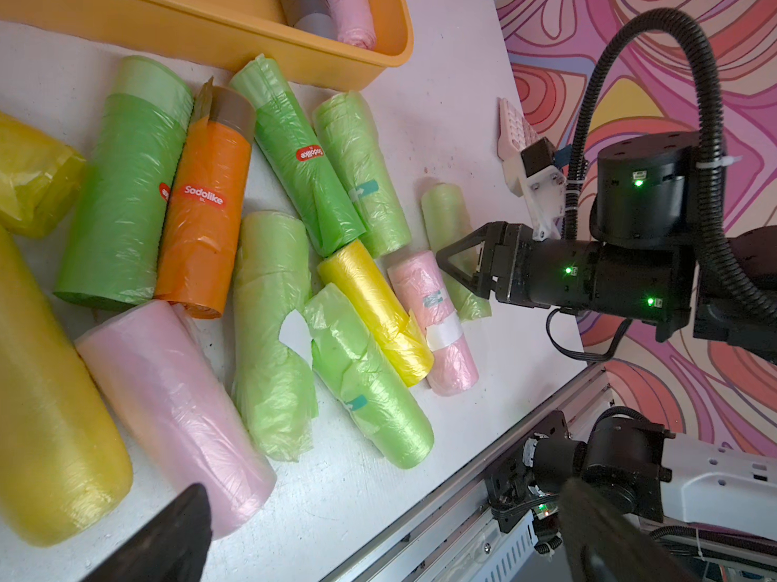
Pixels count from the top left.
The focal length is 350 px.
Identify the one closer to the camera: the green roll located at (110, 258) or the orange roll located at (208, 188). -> green roll
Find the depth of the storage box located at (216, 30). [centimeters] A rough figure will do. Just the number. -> 23
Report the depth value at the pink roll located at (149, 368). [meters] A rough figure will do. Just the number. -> 0.19
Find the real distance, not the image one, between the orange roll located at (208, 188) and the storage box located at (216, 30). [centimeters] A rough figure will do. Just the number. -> 10
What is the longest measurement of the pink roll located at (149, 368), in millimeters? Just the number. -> 126
